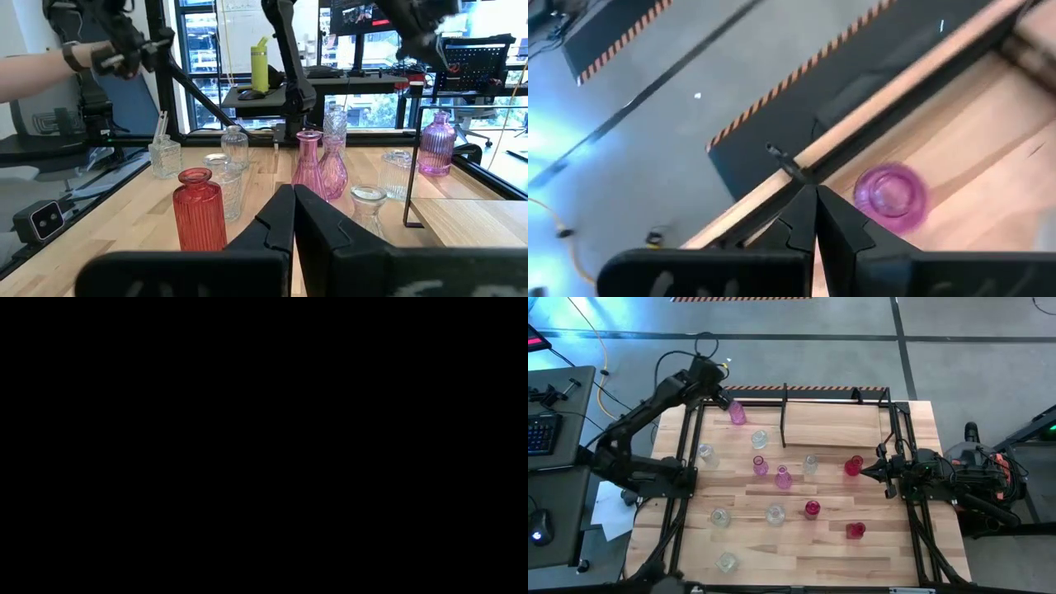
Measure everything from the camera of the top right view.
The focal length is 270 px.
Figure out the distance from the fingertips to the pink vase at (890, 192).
12.1 cm
